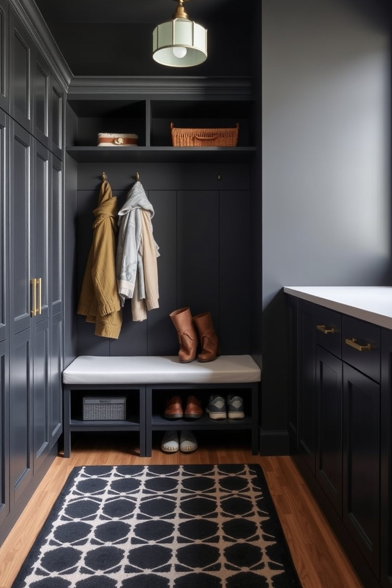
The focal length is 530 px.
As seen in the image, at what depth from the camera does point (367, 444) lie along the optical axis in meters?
1.61

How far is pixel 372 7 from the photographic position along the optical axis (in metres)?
2.79

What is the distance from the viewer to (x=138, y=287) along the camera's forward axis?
10.2 feet

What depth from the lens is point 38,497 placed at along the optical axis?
2445mm

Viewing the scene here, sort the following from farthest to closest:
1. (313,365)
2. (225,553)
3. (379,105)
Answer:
1. (379,105)
2. (313,365)
3. (225,553)

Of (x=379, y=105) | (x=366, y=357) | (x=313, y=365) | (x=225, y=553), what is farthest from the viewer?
(x=379, y=105)

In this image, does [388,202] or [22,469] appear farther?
[388,202]

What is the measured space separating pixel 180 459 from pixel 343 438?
4.15 ft

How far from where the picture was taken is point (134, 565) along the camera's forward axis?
6.13 ft

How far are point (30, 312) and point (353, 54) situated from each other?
7.02 ft

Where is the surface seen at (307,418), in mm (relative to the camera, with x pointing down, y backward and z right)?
(568, -2426, 509)

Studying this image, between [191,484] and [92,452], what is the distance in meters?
0.73

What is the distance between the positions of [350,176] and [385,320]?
1.62 metres

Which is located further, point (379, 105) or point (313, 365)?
point (379, 105)

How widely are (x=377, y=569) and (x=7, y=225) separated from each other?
1.70 meters

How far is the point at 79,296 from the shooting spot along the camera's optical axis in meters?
3.37

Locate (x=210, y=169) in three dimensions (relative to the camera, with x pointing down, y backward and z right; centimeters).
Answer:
(-79, -334, 9)

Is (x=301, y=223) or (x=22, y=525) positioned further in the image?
(x=301, y=223)

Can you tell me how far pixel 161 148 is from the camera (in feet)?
9.83

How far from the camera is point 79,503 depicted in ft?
7.76

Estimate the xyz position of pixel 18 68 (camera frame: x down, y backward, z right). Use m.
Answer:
(-0.92, -2.16, -0.73)

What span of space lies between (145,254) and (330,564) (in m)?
1.89

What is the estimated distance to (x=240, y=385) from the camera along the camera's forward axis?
2927mm
